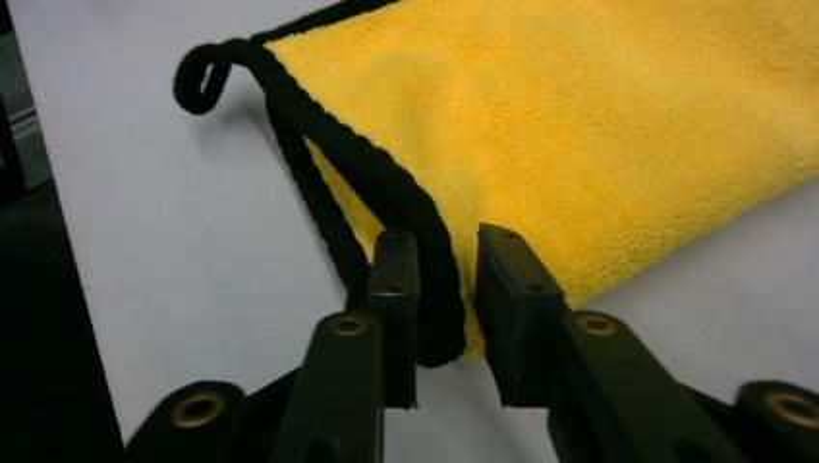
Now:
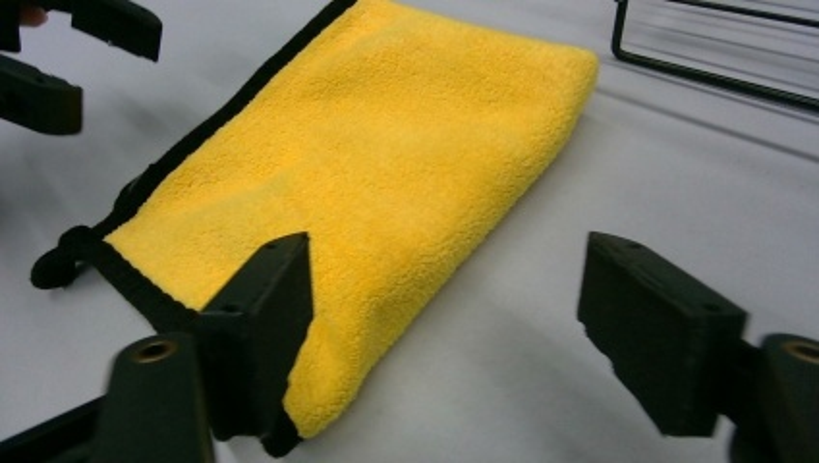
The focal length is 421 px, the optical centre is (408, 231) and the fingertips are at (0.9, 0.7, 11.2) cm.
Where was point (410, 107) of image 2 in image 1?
[664, 39]
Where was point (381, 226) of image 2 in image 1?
[600, 181]
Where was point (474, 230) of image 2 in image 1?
[709, 218]
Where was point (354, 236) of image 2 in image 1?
[566, 183]
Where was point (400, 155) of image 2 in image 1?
[641, 99]
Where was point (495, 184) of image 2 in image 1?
[756, 175]
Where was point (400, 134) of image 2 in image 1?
[645, 70]
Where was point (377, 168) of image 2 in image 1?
[609, 106]
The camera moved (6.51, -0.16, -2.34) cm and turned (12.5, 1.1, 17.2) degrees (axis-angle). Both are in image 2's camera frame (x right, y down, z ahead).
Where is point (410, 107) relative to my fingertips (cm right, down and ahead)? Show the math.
Same point in image 1: (664, 39)
Lens distortion: small
With the camera's turn undone = (664, 39) rotated by (-12.5, -1.1, -17.2) degrees = (583, 84)
Disparity in x = 583 - 410 = 173 px
Pixels from centre = 583 - 408 = 175 px
Depth = (focal length × move right - pixels from centre × move ahead) / disparity = (421 × 6.51 - 175 × (-2.34)) / 173 = (2740.71 - (-409.5)) / 173 = 3150.21 / 173 = 18.2 cm
Right of the camera = (x - centre x) × depth / focal length = (410 - 408) × 18.2 / 421 = 0.1 cm
Down from the camera = (y - centre y) × depth / focal length = (107 - 231) × 18.2 / 421 = -5.4 cm
From the fingertips = (right, down, depth) - fingertips = (0.1, -5.4, 18.2) - (0.9, 0.7, 11.2) = (-0.8, -6.1, 7.0) cm
Would closing now pinch that exact spot? no
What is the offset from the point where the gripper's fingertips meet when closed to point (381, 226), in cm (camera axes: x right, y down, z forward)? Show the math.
Same point in image 1: (600, 181)
Lens distortion: small
With the camera's turn undone = (600, 181) rotated by (-12.5, -1.1, -17.2) degrees = (578, 220)
Disparity in x = 578 - 381 = 197 px
Pixels from centre = 578 - 408 = 170 px
Depth = (focal length × move right - pixels from centre × move ahead) / disparity = (421 × 6.51 - 170 × (-2.34)) / 197 = (2740.71 - (-397.8)) / 197 = 3138.51 / 197 = 15.9 cm
Right of the camera = (x - centre x) × depth / focal length = (381 - 408) × 15.9 / 421 = -1.0 cm
Down from the camera = (y - centre y) × depth / focal length = (226 - 231) × 15.9 / 421 = -0.2 cm
From the fingertips = (right, down, depth) - fingertips = (-1.0, -0.2, 15.9) - (0.9, 0.7, 11.2) = (-1.9, -0.9, 4.7) cm
Would closing now pinch that exact spot? no
